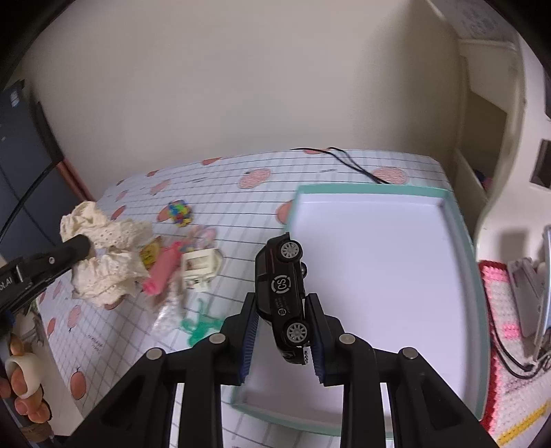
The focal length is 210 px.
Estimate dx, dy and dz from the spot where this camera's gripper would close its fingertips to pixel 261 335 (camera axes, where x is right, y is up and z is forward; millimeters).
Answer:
(-20, -60, 77)

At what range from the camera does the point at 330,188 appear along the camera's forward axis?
0.29m

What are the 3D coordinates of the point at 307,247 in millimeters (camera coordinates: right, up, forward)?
(34, -6, 264)

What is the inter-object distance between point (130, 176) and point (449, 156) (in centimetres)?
125.5

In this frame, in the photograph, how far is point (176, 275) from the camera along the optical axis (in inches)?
10.13

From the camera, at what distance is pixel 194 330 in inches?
8.86

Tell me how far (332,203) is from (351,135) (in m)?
0.26

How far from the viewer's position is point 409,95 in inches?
12.21

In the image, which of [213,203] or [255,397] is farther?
[213,203]

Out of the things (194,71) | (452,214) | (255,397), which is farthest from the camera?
(194,71)

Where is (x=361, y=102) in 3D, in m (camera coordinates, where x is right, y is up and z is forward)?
(0.183, 0.311, 0.370)

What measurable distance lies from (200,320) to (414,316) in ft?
0.79

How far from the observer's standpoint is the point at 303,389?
0.16 meters

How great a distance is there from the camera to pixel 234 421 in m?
0.15

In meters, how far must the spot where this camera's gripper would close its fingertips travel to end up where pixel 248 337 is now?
0.05

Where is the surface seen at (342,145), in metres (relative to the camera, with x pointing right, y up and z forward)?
(0.157, 0.242, 0.473)

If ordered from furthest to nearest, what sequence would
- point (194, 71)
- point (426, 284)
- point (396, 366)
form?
point (194, 71), point (426, 284), point (396, 366)

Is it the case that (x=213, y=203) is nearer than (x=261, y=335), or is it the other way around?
(x=261, y=335)

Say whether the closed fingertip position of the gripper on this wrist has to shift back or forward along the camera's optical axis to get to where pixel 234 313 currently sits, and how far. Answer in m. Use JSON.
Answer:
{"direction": "forward", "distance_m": 0.104}

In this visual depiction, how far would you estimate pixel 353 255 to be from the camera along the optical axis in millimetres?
240

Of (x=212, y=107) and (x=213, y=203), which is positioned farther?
(x=212, y=107)

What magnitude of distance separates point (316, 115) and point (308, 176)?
19.3cm

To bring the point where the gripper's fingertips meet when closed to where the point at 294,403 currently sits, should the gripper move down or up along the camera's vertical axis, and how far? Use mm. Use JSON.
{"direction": "down", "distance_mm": 110}

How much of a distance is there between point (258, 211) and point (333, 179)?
14.0 cm

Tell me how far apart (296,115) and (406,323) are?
0.48 m

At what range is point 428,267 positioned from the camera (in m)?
0.20

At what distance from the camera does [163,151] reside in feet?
2.13
